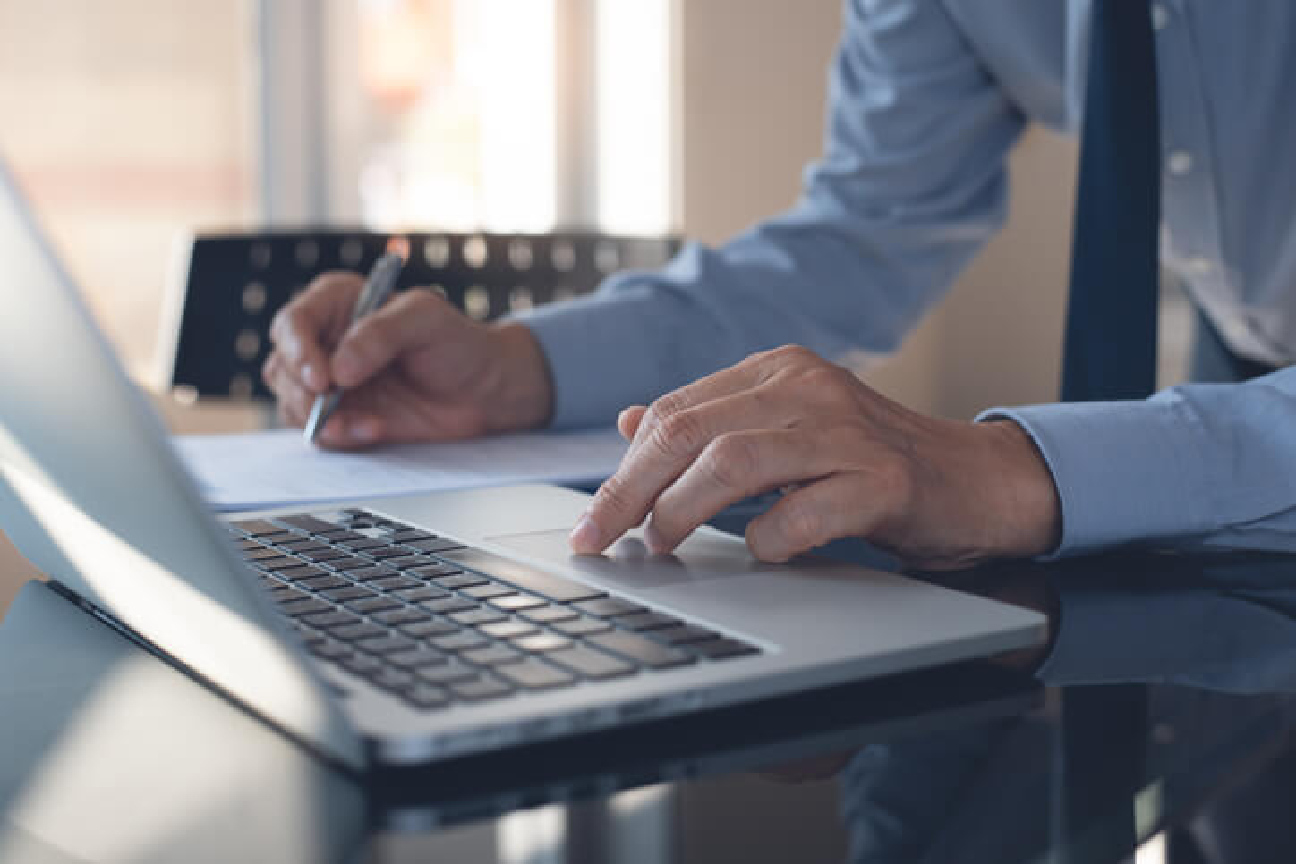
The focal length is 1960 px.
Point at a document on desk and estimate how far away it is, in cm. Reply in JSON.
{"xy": [385, 467], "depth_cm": 107.1}
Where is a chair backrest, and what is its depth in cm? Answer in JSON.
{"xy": [290, 260], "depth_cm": 165.6}
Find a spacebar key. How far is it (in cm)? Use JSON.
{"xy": [521, 575], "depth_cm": 77.5}
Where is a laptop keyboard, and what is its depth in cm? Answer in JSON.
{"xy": [453, 612], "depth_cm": 72.8}
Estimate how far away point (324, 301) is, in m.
1.25
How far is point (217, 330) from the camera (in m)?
1.64
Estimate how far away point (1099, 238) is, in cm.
118.5
